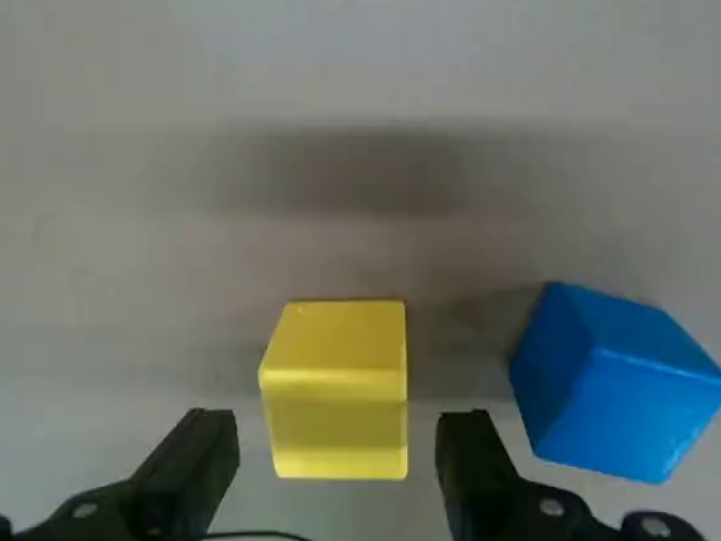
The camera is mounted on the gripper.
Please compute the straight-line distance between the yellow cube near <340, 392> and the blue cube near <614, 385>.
8.6 centimeters.

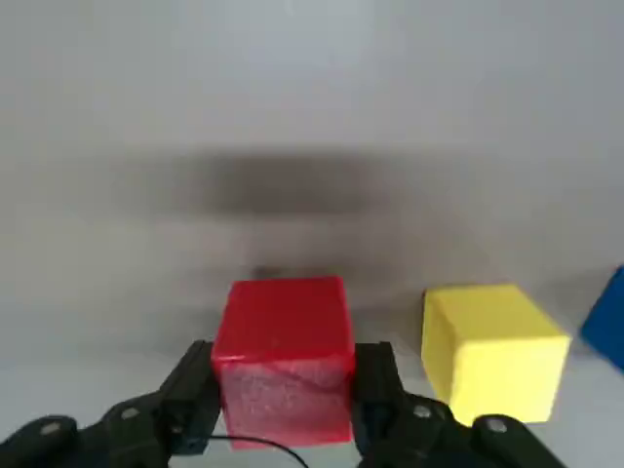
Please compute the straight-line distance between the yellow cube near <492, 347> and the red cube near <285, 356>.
10.0 centimeters.

